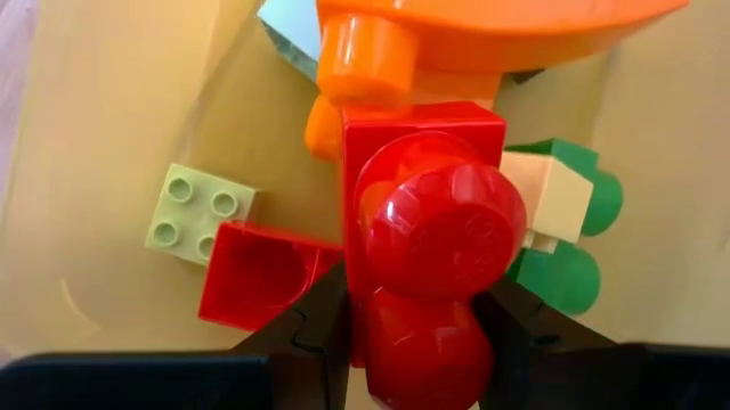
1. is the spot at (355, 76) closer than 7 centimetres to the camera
no
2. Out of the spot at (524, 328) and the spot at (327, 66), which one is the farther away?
the spot at (327, 66)
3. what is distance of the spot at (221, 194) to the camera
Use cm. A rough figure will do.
around 13 centimetres
